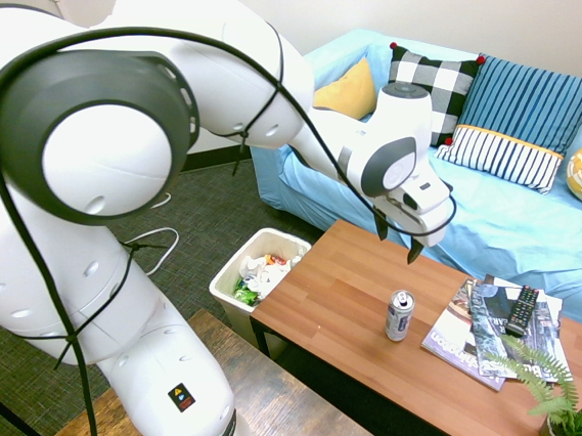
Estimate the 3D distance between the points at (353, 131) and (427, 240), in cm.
23.7
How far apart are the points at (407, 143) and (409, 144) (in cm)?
0.4
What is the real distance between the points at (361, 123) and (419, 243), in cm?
26.8
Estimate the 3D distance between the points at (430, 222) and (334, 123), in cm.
22.3
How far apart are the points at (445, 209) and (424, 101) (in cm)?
18.2
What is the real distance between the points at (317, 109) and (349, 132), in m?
0.081
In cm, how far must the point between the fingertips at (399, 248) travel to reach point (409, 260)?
4.7
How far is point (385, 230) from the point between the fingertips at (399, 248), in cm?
4.7
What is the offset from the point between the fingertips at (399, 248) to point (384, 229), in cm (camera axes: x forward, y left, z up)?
0.2, 3.2, 3.8
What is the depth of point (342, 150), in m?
0.577
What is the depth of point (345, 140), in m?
0.578
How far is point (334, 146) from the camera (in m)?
0.585
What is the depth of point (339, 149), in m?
0.581
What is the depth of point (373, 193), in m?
0.591
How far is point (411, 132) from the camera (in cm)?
58.8
